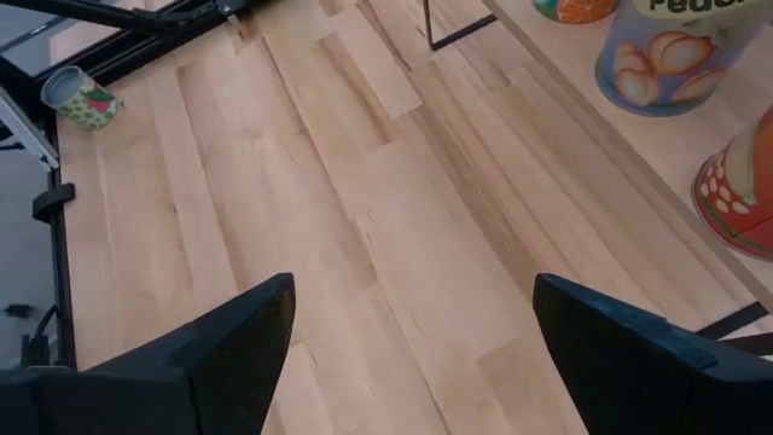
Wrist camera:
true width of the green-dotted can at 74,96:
6 cm
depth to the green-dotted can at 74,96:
51 cm
